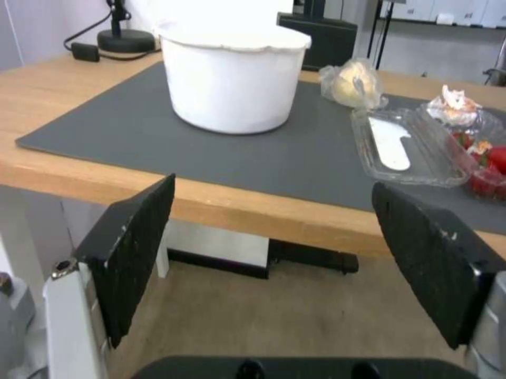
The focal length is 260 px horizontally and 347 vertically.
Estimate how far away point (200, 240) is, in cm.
121.7
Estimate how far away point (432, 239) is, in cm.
8.7
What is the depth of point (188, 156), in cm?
29.7
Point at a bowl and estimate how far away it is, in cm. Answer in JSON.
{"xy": [235, 79], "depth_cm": 30.3}
